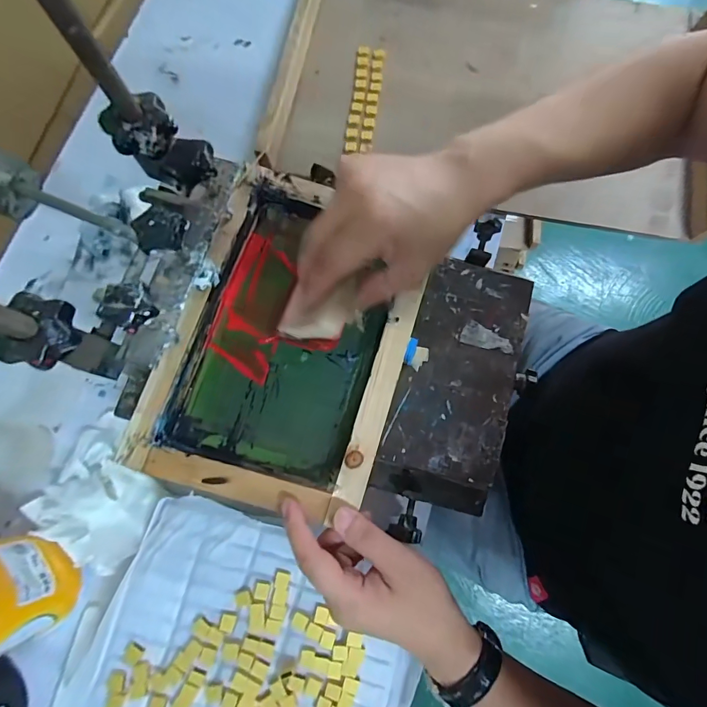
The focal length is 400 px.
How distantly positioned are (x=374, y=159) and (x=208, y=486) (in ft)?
0.933

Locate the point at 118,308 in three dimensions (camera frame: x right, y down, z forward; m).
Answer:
(-0.157, -0.029, 0.289)

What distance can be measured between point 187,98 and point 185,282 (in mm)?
416

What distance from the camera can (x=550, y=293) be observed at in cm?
115.5

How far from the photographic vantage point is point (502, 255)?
1006 millimetres

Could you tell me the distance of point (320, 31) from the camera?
58.2cm

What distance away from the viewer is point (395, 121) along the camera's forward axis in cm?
56.0

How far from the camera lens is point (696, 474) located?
206 mm

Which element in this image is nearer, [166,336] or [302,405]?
[166,336]

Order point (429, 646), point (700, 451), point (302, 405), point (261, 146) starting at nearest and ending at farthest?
point (700, 451)
point (429, 646)
point (302, 405)
point (261, 146)

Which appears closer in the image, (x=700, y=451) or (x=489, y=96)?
(x=700, y=451)

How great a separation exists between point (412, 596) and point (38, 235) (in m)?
0.610

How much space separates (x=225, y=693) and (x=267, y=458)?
231mm

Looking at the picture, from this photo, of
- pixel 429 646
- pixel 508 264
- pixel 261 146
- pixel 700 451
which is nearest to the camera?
pixel 700 451

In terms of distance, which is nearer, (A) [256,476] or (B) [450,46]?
(A) [256,476]

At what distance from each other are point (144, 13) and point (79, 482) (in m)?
0.672

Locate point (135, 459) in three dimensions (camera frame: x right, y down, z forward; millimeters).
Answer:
(-176, 89, 342)

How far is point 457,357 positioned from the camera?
1.361 ft

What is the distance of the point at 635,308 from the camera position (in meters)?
1.116

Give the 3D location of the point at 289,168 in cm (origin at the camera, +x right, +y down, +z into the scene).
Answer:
(-7.9, -24.0, 54.5)

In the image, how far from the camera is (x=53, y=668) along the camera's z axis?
1.352 feet

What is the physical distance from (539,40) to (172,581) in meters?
0.847

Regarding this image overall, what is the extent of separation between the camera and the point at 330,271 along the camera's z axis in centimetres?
28.6
